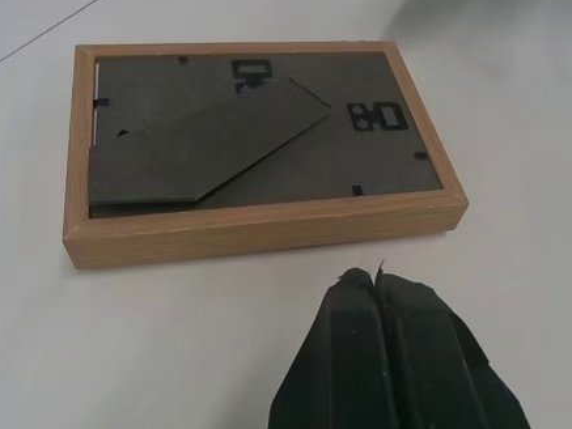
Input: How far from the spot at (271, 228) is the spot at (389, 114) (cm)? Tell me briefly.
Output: ~8.3 centimeters
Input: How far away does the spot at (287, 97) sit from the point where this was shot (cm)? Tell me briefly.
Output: Approximately 22.8 centimeters.
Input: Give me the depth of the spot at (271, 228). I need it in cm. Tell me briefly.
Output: Estimated at 19.2 centimeters.
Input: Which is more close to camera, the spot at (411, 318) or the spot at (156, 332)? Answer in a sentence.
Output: It's the spot at (411, 318).
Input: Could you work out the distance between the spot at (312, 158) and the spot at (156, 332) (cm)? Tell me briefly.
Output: About 8.9 centimeters.
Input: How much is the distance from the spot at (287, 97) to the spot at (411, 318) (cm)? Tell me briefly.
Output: Close to 17.0 centimeters.
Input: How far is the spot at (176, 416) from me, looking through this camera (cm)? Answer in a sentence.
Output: It's about 16.5 centimeters away.
